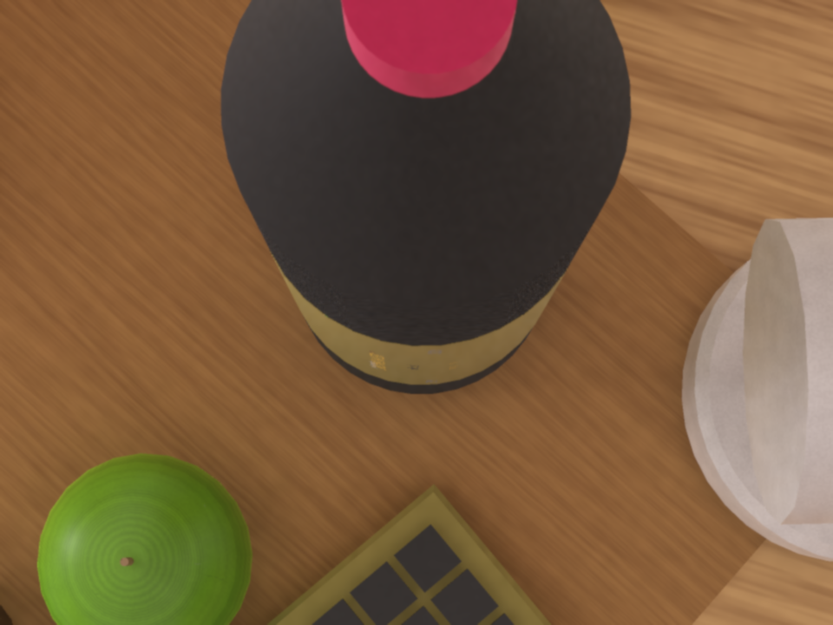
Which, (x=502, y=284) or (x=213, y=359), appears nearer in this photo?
(x=502, y=284)

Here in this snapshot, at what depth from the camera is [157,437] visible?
1.939 ft

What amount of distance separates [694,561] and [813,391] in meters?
0.15

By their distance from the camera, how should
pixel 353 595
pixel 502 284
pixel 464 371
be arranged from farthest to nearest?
1. pixel 353 595
2. pixel 464 371
3. pixel 502 284

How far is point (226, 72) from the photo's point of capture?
368mm

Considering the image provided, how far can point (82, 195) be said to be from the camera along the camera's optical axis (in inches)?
23.69

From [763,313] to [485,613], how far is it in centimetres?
14.3

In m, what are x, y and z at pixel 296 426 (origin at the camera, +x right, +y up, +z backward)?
(-0.041, -0.039, -0.592)

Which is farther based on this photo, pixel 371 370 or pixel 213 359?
pixel 213 359

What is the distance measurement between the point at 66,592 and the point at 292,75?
249mm

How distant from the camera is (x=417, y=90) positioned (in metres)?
0.30

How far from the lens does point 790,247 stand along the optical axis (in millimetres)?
463

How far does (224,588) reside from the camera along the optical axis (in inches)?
21.10

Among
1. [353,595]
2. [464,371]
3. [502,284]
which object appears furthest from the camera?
[353,595]

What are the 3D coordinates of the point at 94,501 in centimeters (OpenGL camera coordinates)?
(-10.0, -5.8, -53.2)

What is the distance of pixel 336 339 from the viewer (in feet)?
1.62

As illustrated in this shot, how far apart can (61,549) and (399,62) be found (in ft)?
0.95

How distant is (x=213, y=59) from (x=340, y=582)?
188mm

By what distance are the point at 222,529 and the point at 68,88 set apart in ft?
0.57

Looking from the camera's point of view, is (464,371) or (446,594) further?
(446,594)

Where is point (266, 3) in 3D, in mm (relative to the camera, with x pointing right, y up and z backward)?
(-31, 65, -360)

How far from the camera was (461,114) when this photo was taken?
0.32 m

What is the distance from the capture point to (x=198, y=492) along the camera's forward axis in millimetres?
539
